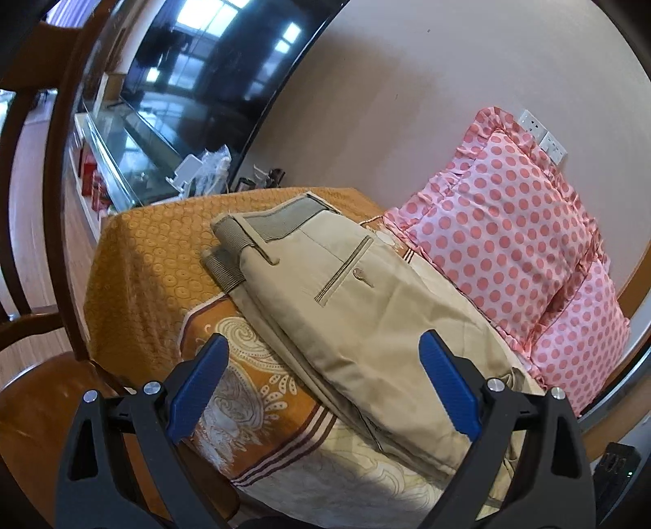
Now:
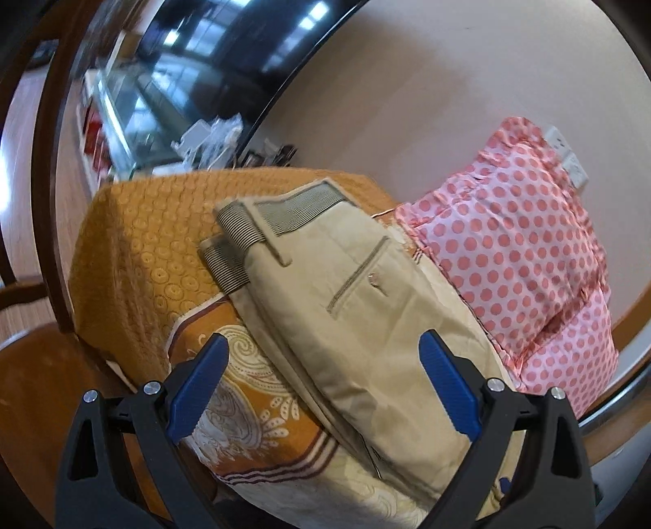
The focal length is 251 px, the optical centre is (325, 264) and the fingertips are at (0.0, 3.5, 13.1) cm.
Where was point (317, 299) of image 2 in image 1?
[304, 290]
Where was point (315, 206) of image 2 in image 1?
[300, 216]
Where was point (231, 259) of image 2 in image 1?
[228, 263]
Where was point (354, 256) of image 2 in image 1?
[338, 255]
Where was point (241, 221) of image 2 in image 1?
[233, 231]
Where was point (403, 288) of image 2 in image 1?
[388, 279]
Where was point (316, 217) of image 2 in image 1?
[301, 225]
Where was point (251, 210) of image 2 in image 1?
[241, 222]
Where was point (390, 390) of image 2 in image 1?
[382, 367]
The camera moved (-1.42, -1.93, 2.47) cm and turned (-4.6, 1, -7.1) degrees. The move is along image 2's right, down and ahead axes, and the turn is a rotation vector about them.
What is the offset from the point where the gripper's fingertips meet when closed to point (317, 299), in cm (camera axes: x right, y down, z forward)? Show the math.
In image 1: (304, 290)
Lens distortion: small
With the camera's turn undone = (304, 290) rotated by (4.6, -1, 7.1) degrees = (298, 267)
Disparity in y = 267 − 299 = -32 px
Pixels from centre = 267 − 264 = 3 px
Depth = (focal length × move down − pixels from centre × move ahead) / disparity = (251 × (-1.93) − 3 × 2.47) / (-32) = (-484.43 − 7.41) / (-32) = -491.84 / (-32) = 15.4 cm
Right of the camera = (x − centre x) × depth / focal length = (317 − 325) × 15.4 / 251 = -0.5 cm
Down from the camera = (y − centre y) × depth / focal length = (299 − 264) × 15.4 / 251 = 2.1 cm
Offset = (right, down, depth) − fingertips = (-0.5, 2.1, 15.4) − (0.0, 3.5, 13.1) = (-0.5, -1.4, 2.3) cm
Between the fingers? no
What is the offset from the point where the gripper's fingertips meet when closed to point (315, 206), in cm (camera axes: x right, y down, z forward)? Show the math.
In image 1: (300, 216)
Lens distortion: small
With the camera's turn undone = (300, 216) rotated by (4.6, -1, 7.1) degrees = (303, 192)
Disparity in y = 192 − 206 = -14 px
Pixels from centre = 192 − 264 = -72 px
Depth = (focal length × move down − pixels from centre × move ahead) / disparity = (251 × (-1.93) − (-72) × 2.47) / (-14) = (-484.43 − (-177.84)) / (-14) = -306.59 / (-14) = 21.9 cm
Right of the camera ≈ -0.8 cm
Down from the camera ≈ -5.2 cm
Offset = (right, down, depth) − fingertips = (-0.8, -5.2, 21.9) − (0.0, 3.5, 13.1) = (-0.8, -8.7, 8.8) cm
Between the fingers? no
